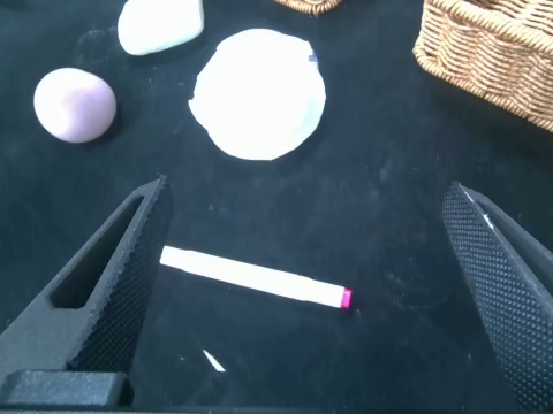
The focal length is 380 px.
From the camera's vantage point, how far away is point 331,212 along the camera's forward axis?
0.894 feet

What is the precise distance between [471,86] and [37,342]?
11.55 inches

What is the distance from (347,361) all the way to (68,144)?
323mm

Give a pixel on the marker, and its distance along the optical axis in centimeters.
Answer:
(254,276), 26.4 centimeters

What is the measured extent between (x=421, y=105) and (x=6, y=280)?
0.383 m

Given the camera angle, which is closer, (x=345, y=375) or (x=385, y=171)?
(x=345, y=375)

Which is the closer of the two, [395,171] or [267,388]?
[267,388]

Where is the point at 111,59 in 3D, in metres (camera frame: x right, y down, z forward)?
(-0.171, -0.154, 0.389)

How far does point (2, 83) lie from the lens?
42.6 centimetres

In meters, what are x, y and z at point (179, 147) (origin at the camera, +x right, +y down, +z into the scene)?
(-0.085, -0.052, 0.329)

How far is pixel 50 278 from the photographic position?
12.65 inches

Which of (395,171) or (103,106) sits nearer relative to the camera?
(395,171)

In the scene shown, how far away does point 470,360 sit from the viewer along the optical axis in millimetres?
219

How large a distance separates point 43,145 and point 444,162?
37.1 cm

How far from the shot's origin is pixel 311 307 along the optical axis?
0.255m

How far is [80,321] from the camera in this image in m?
0.075

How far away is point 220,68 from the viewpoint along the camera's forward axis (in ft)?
0.995

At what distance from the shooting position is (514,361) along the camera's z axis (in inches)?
3.35
